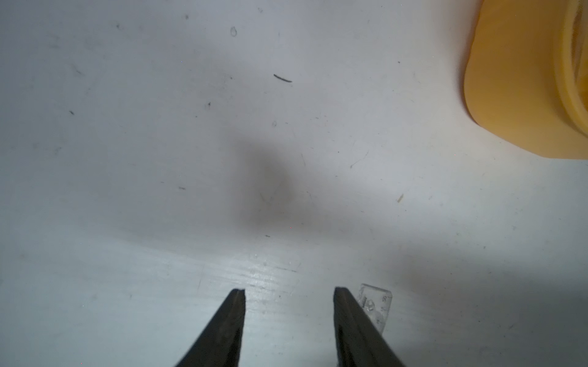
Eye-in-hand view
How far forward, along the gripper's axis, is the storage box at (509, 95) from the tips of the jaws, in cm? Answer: 9.3
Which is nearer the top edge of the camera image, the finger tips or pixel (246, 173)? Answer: pixel (246, 173)
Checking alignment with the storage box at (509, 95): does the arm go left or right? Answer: right
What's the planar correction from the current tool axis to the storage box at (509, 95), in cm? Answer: 15.5 right / 7.2 up
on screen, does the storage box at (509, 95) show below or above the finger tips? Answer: above
